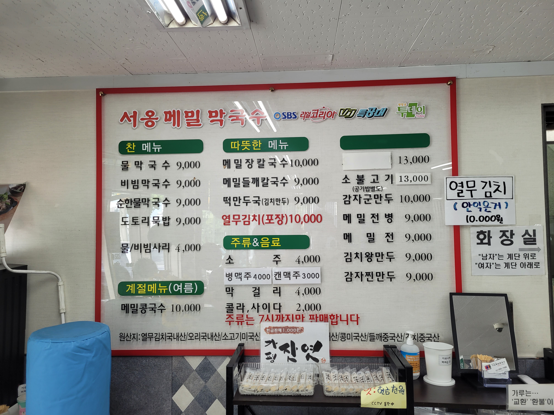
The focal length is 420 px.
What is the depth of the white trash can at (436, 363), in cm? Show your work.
Endpoints: (438, 341), (438, 385)
Actual size ≈ 18.1 cm
Apparent size = 385 - 341 = 44 px
Distance from the camera = focal length × actual size / apparent size = 420 × 18.1 / 44 = 172.8 cm
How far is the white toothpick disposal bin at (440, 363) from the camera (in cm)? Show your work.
Endpoints: (438, 342), (438, 385)
Actual size ≈ 18.0 cm
Apparent size = 385 - 342 = 43 px
Distance from the camera = focal length × actual size / apparent size = 420 × 18.0 / 43 = 175.8 cm
